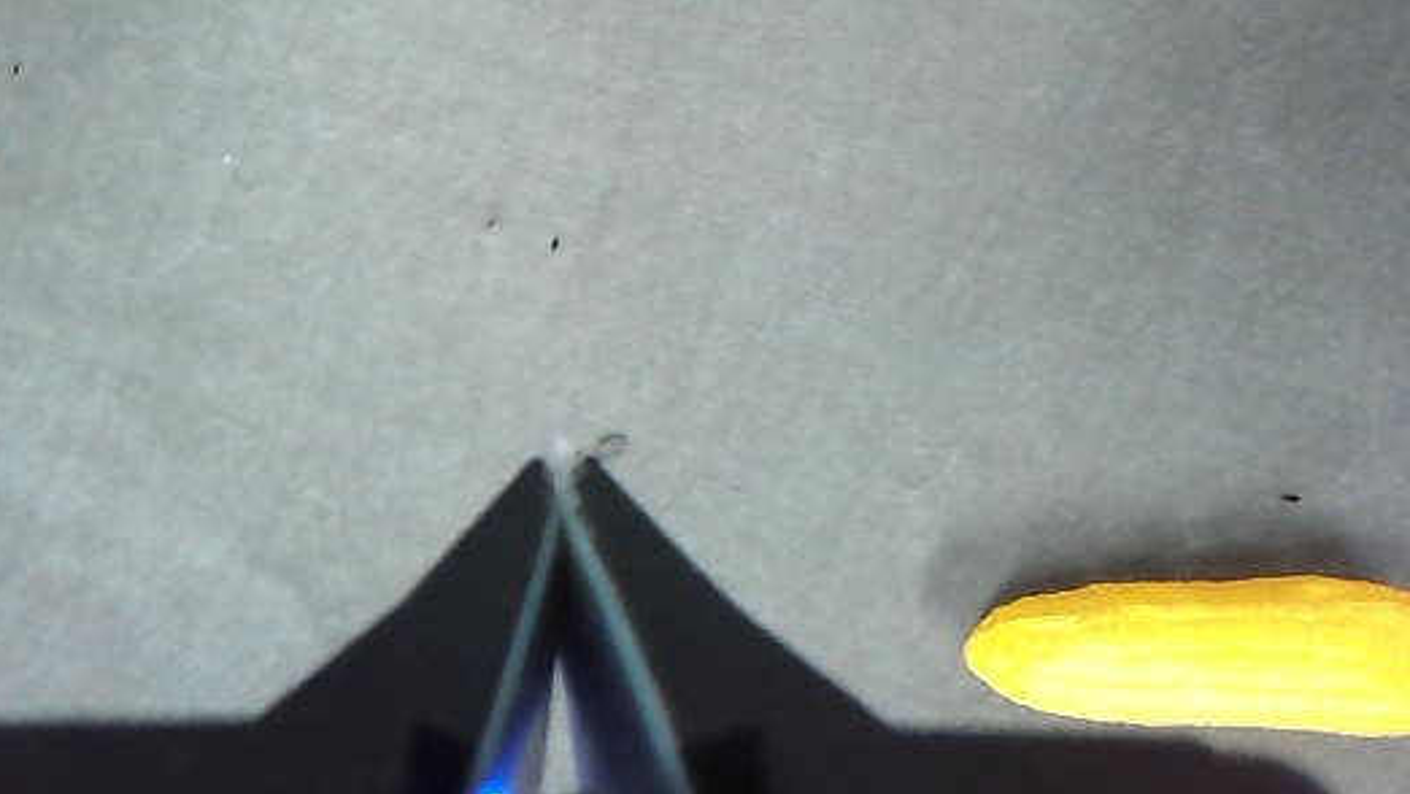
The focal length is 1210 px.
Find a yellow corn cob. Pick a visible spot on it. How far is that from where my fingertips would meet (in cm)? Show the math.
Where the fingertips would meet: pixel (566, 487), depth: about 13.4 cm
Yellow corn cob: pixel (1195, 657), depth: about 34.9 cm
Ahead = object depth - fingertip depth = 34.9 - 13.4 = 21.5 cm
Right of the fingertips: about 17.9 cm
Down from the fingertips: about 9.0 cm
Total distance = sqrt(ahead^2 + right^2 + down^2) = sqrt(21.5^2 + 17.9^2 + 9.0^2) = 29.4 cm
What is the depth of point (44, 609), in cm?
43.4
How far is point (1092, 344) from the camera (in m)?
0.403
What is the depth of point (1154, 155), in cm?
40.9
